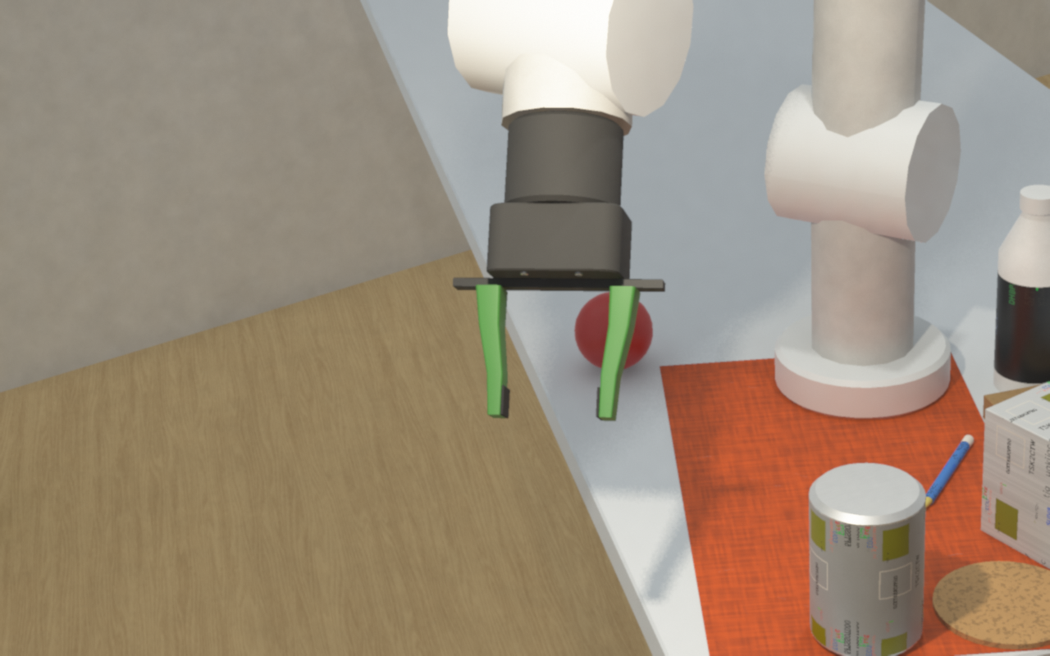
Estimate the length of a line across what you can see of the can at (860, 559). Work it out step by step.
Physical span ~ 7.2 cm
Opposite edges: (810, 559), (924, 559)
Apparent span = 924 - 810 = 114 px
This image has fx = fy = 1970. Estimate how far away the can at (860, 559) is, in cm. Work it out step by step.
Distance = focal length * physical span / apparent span = 1970 * 7.2 / 114 = 124.4 cm
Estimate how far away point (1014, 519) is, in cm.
137.7
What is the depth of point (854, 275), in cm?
154.4
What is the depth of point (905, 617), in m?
1.271
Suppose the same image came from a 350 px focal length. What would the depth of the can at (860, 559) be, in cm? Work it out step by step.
Distance = focal length * physical span / apparent span = 350 * 7.2 / 114 = 22.1 cm
